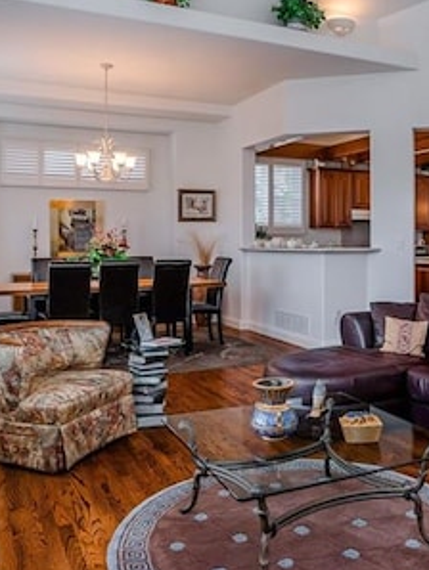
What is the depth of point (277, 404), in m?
2.70
